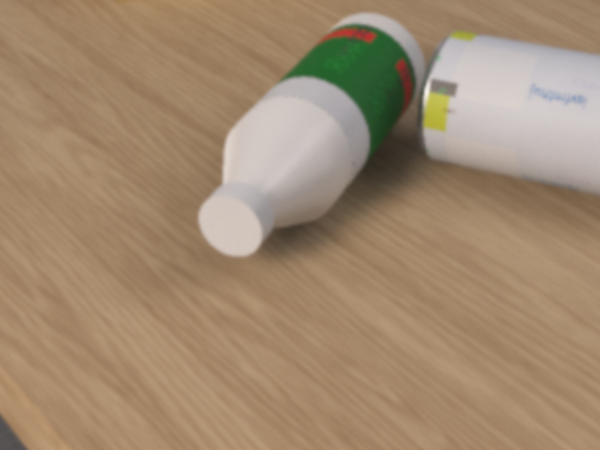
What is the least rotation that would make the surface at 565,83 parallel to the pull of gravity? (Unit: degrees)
57 deg.
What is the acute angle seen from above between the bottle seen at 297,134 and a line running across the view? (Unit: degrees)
67 deg.
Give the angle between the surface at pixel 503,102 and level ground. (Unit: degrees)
59 deg.
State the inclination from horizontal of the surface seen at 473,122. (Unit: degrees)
81 deg.
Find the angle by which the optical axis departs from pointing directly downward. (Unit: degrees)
58 deg.
